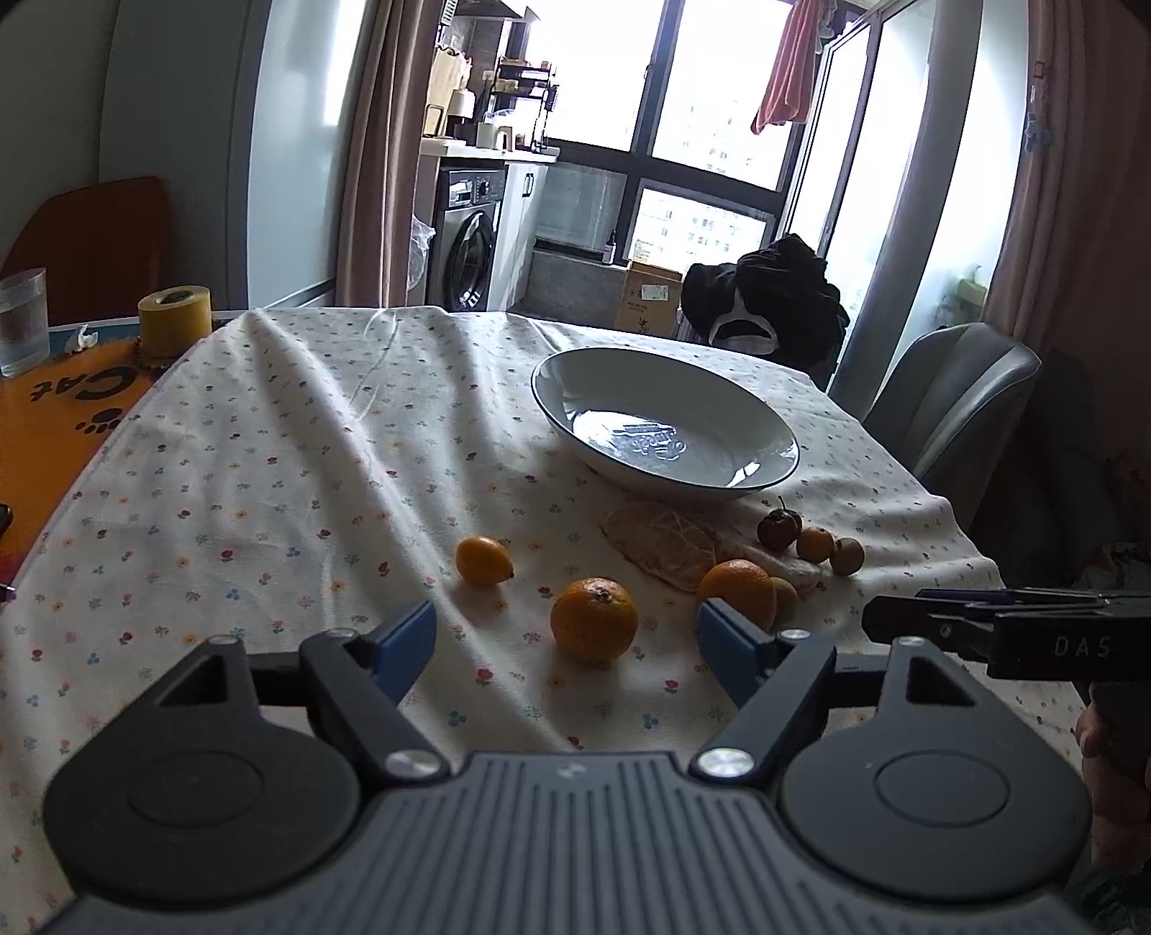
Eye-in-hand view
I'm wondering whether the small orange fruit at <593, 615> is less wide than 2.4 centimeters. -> no
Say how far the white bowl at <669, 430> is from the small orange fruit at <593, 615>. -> ~23.5 centimeters
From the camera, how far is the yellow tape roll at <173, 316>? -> ~38.3 centimeters
